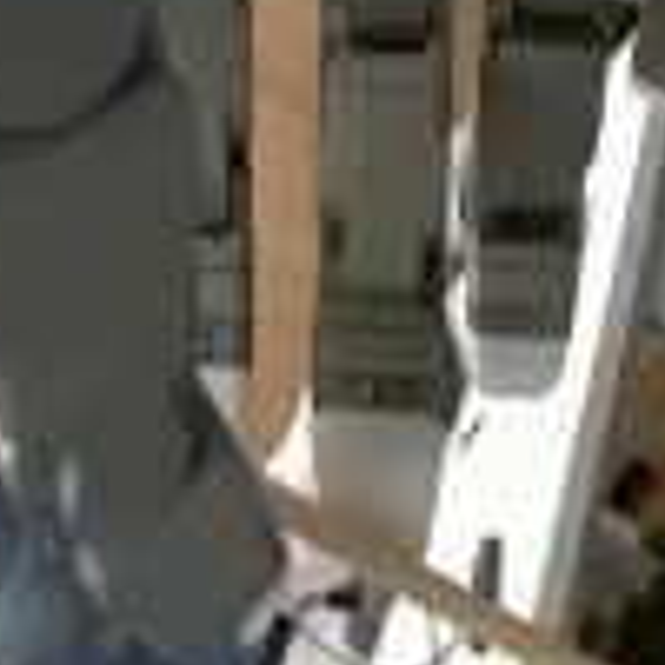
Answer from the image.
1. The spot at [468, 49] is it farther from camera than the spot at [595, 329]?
yes
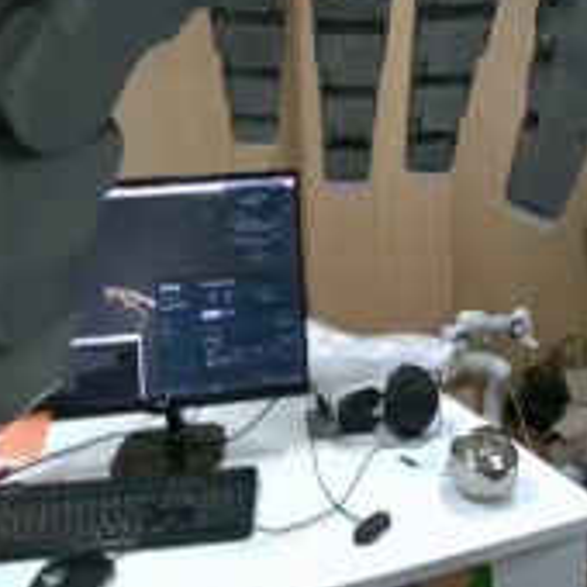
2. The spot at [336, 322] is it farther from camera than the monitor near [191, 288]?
yes
